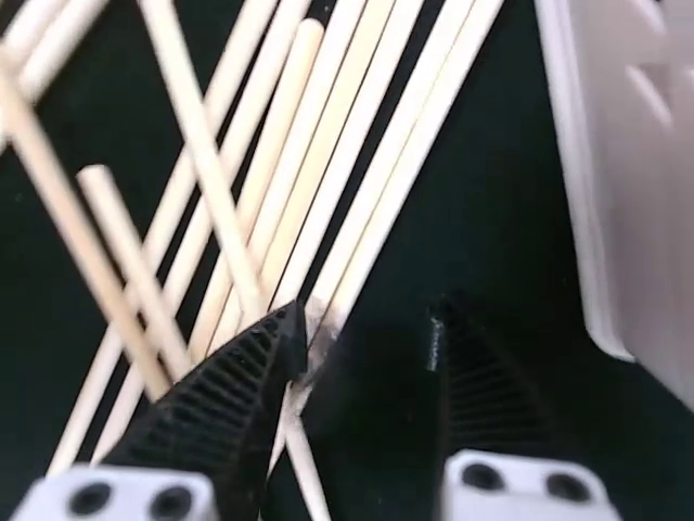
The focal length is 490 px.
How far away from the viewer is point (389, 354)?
0.453 ft

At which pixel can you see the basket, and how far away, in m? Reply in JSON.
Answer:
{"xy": [634, 162], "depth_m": 0.104}

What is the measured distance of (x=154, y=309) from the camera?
5.16 inches

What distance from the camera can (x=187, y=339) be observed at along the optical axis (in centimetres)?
13.5

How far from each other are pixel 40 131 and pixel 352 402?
0.349ft

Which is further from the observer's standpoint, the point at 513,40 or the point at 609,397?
the point at 609,397

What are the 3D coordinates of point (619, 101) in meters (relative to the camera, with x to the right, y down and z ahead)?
(0.058, -0.031, 0.103)

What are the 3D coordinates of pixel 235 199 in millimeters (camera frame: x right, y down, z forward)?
(-26, -14, 123)

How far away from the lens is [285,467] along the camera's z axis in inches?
5.92

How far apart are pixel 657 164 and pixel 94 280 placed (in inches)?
5.19

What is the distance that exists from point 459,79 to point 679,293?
6.5cm

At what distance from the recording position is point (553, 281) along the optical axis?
132 millimetres

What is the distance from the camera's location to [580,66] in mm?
113

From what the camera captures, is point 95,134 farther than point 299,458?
No

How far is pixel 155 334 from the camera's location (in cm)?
13.4

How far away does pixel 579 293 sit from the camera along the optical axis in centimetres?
13.4

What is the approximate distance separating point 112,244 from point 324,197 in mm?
56

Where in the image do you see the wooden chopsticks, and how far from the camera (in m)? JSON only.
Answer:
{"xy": [325, 141], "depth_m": 0.118}

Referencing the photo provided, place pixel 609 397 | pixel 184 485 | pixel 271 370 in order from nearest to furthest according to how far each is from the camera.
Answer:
pixel 184 485 → pixel 271 370 → pixel 609 397
